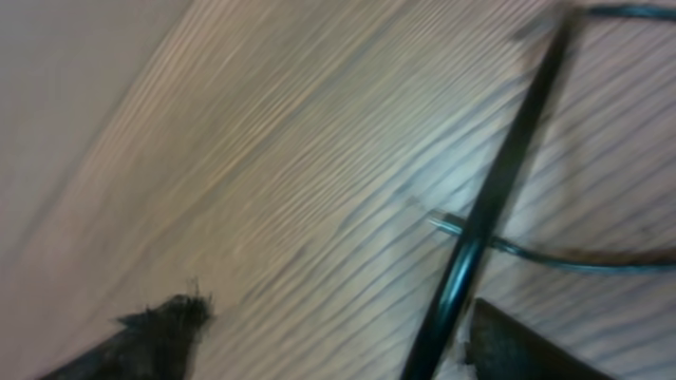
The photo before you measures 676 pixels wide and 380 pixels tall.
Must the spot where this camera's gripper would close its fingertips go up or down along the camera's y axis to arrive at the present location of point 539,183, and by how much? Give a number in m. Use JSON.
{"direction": "up", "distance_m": 0.038}

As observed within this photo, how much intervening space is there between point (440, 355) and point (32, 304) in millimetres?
508

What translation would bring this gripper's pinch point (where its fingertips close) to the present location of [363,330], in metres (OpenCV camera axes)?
(0.019, 0.058, 0.127)

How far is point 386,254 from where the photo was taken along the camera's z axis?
0.22 metres

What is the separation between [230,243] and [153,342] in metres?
0.21

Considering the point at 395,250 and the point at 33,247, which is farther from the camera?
the point at 33,247

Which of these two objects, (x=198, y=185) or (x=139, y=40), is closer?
(x=198, y=185)

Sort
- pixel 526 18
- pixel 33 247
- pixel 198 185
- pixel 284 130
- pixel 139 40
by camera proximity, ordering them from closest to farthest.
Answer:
pixel 526 18 < pixel 284 130 < pixel 198 185 < pixel 139 40 < pixel 33 247

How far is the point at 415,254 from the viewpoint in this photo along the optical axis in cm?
20.9

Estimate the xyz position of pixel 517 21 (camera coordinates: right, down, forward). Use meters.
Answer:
(0.102, -0.093, 0.190)

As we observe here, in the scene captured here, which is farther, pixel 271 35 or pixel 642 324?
pixel 271 35

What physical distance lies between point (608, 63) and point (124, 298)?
427mm

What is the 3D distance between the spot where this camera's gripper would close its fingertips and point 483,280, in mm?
128

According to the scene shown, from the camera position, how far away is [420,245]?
0.21m

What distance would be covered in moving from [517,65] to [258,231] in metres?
0.21

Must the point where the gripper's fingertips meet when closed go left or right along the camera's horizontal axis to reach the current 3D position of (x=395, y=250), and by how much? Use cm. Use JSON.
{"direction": "right", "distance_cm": 3.8}

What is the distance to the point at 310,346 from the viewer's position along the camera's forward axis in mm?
240

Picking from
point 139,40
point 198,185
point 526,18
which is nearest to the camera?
point 526,18

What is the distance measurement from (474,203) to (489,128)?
4.3 cm

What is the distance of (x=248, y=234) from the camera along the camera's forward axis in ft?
0.89

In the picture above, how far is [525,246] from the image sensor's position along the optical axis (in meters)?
0.18

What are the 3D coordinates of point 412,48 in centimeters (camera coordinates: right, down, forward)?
(4.9, -9.0, 21.7)

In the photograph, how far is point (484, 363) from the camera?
0.08 meters

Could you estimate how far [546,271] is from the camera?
0.579 feet

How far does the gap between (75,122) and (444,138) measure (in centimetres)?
37.7

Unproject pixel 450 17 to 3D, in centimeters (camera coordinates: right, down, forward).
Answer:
(7.0, -10.4, 20.7)

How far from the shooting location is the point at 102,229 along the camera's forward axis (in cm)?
36.7
